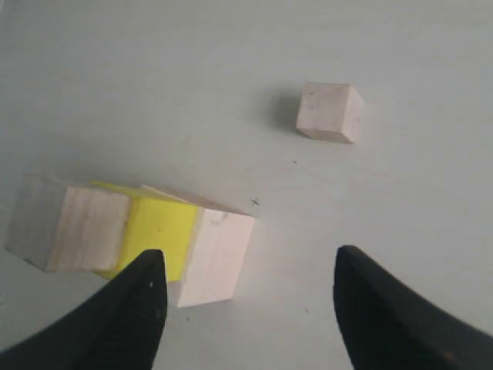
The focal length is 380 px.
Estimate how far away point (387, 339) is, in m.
0.082
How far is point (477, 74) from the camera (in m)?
0.286
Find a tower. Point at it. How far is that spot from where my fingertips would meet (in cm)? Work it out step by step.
Where the fingertips would meet: at (250, 277), depth ≈ 12.0 cm
Tower: at (132, 231), depth ≈ 25.8 cm
Forward = object depth − fingertip depth = 25.8 − 12.0 = 13.8 cm
Right of the fingertips ≈ -7.8 cm
Down from the fingertips ≈ 0.8 cm
Total distance = √(forward² + right² + down²) = √(13.8² + (-7.8)² + 0.8²) = 15.9 cm
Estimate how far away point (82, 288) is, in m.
0.468
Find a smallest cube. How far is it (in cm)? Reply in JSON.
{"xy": [330, 112], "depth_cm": 30.0}
